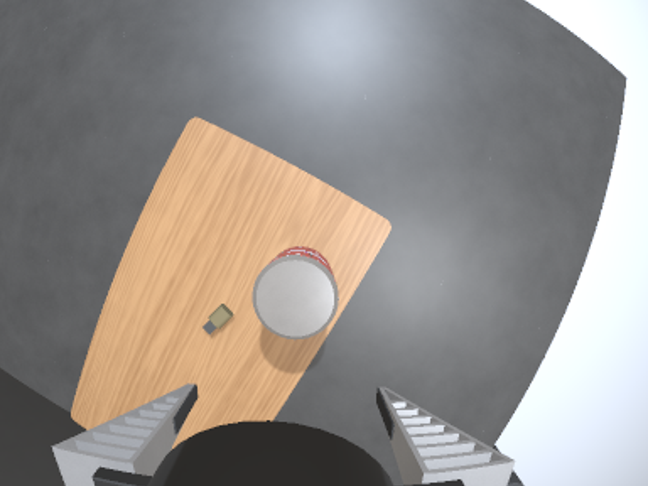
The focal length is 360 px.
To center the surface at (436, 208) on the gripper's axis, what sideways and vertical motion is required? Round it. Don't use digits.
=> sixteen centimetres right, nine centimetres up
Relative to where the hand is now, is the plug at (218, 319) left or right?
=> left
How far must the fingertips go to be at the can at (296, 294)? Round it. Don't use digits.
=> sixteen centimetres
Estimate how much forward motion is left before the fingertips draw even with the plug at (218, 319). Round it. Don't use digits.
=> twenty-six centimetres
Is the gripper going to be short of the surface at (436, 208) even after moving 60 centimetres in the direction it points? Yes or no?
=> no
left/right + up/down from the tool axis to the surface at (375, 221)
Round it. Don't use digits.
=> nine centimetres right, seven centimetres up
